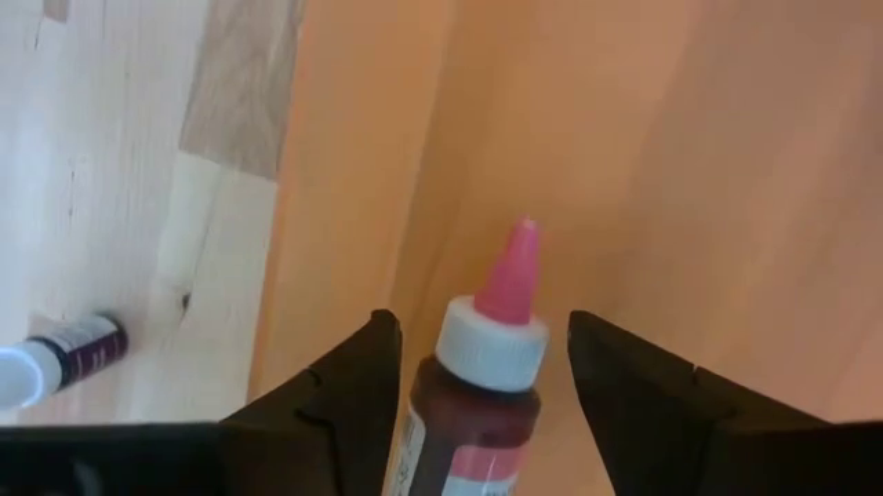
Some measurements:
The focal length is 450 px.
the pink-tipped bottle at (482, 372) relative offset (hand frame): 0.001 meters to the left, 0.009 meters down and 0.005 meters back
